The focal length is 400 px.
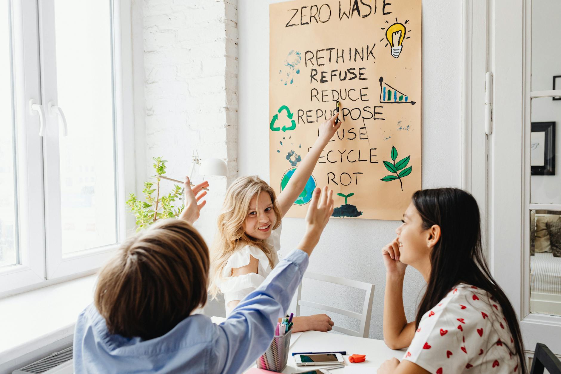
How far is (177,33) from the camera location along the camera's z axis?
2232 millimetres

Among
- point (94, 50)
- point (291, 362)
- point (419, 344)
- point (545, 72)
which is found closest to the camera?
point (419, 344)

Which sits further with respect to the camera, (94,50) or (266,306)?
(94,50)

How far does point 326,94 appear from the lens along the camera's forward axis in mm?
2002

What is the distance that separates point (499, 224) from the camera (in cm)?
172

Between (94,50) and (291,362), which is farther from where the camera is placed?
(94,50)

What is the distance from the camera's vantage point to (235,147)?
2.22 metres

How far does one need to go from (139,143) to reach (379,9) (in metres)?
1.48

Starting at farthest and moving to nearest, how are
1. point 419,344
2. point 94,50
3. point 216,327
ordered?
point 94,50
point 419,344
point 216,327

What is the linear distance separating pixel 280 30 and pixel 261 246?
1166 millimetres

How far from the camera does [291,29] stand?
2.07m

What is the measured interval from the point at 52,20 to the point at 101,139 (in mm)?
607

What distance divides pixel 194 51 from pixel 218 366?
185 cm

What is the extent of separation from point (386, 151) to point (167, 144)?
122 cm

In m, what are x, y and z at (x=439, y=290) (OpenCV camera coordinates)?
(0.45, 0.29, 1.12)

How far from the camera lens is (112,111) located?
2219mm

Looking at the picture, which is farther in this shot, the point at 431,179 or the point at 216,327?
the point at 431,179

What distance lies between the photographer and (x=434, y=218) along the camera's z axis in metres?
1.16

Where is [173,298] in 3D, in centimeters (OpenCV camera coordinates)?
(-20, 20, 73)

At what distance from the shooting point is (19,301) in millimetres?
1611

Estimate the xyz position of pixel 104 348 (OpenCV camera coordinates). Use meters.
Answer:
(-0.32, 0.29, 0.72)

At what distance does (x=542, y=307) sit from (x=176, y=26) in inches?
89.3

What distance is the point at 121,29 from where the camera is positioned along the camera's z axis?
7.28 ft
